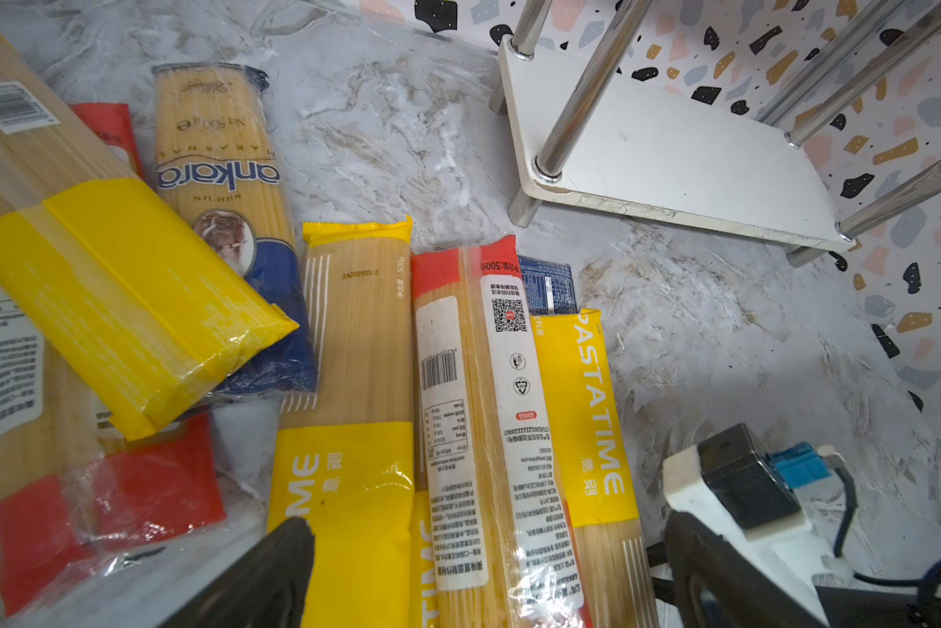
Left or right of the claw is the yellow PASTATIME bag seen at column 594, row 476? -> right
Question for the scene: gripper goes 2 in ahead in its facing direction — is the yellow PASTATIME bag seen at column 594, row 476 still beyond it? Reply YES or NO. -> YES
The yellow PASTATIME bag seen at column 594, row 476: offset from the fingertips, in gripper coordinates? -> 2.8 in to the right, 3.8 in down, 4.4 in forward
